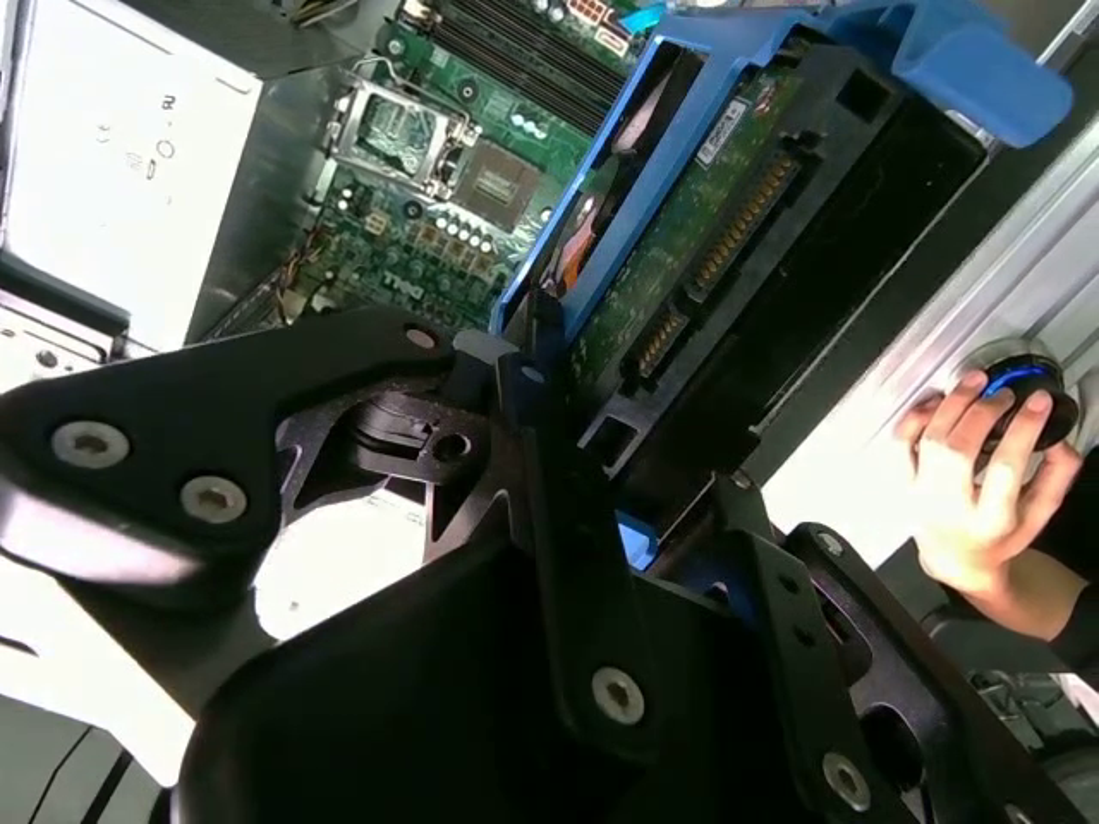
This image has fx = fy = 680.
- Where would the processor chip be in the camera's coordinate system (x right, y down, z forward)? Give x, y, z in cm.
= (-2.8, -13.1, 39.8)
